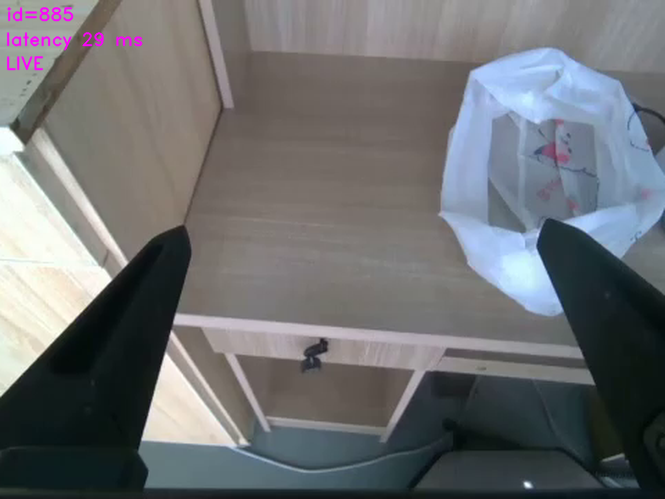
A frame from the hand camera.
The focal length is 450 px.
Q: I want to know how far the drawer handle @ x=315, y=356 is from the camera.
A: It's 20.3 in away.
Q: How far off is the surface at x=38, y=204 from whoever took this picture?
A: Approximately 12.2 in.
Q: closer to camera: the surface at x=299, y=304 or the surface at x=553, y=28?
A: The surface at x=299, y=304 is closer to the camera.
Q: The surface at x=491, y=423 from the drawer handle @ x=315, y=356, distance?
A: ~29.6 in
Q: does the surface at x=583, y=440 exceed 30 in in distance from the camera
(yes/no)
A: Yes.
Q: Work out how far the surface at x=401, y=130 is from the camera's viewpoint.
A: The camera is 25.2 in from the surface at x=401, y=130.
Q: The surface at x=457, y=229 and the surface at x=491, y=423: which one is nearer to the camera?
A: The surface at x=457, y=229 is nearer.
